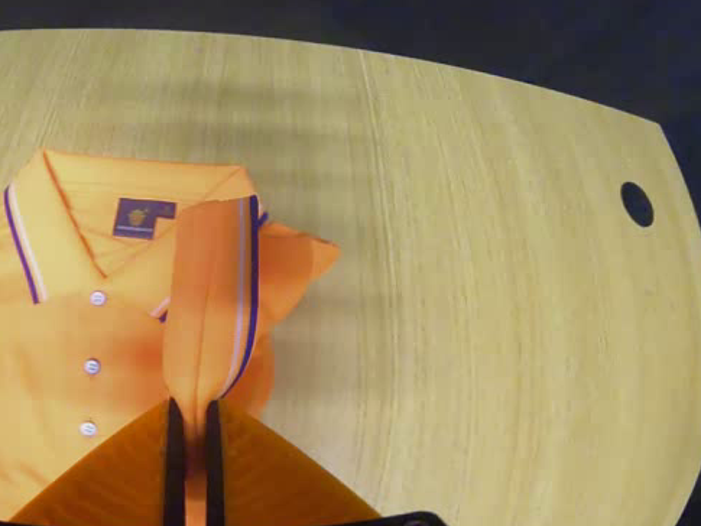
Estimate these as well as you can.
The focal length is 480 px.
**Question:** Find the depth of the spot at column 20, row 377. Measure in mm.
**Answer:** 212

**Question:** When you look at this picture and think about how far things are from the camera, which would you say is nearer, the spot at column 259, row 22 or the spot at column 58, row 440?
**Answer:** spot at column 58, row 440

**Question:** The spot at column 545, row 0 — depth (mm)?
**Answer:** 314

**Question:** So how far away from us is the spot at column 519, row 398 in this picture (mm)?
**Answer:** 315

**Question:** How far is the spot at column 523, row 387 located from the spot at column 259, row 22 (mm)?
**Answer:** 399

